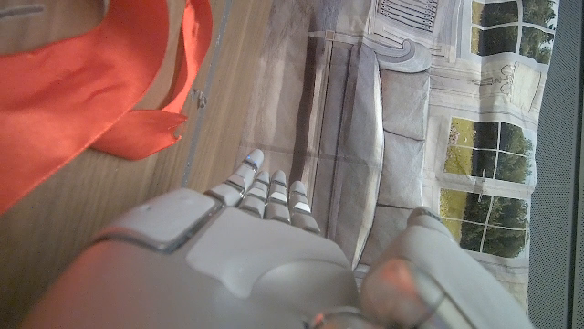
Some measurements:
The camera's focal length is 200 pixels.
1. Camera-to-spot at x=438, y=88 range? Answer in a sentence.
Relative to the camera, the spot at x=438, y=88 sits at a depth of 23.4 in.
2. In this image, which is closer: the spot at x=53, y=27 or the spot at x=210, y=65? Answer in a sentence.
Depth-wise, of the spot at x=53, y=27 and the spot at x=210, y=65, the nearer is the spot at x=53, y=27.
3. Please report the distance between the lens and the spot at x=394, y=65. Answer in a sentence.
The picture puts the spot at x=394, y=65 at a depth of 22.7 in.
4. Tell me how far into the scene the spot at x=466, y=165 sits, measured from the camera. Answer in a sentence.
The spot at x=466, y=165 lies at roughly 22.3 in from the camera.
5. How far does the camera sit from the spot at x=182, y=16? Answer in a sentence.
The camera sees the spot at x=182, y=16 at a depth of 7.7 in.
